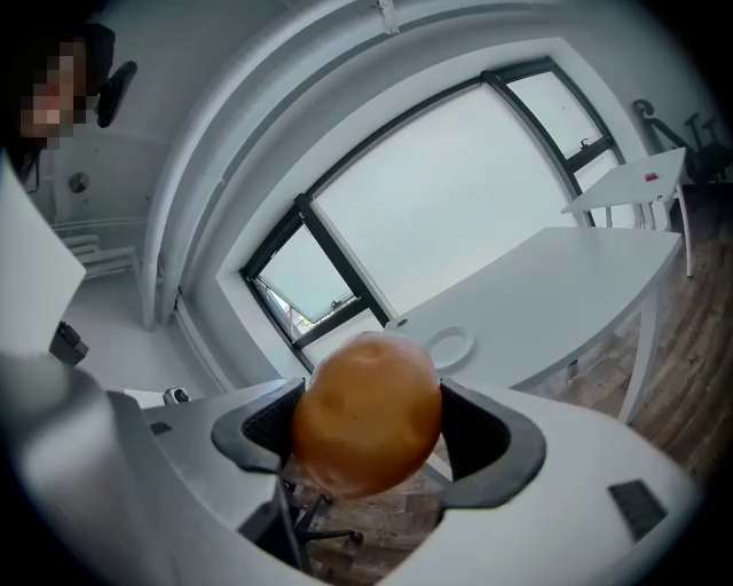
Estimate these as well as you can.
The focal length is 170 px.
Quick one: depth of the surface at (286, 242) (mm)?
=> 1225 mm
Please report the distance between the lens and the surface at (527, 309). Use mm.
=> 301 mm
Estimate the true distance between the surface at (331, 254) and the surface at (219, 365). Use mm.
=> 1571 mm
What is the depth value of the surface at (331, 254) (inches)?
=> 43.9 in
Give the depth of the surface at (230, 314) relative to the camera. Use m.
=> 1.200 m
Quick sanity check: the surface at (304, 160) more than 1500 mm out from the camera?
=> nope
